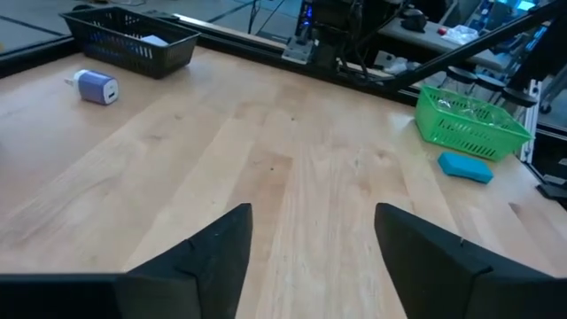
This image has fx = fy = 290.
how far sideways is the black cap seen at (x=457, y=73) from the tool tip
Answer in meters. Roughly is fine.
right 0.25 m
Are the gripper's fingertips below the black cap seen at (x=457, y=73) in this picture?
yes
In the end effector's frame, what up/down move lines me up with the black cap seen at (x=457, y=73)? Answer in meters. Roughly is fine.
up 0.03 m
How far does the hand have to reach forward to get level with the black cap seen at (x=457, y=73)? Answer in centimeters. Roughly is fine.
36 cm
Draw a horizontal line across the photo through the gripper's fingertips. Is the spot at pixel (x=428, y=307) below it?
yes
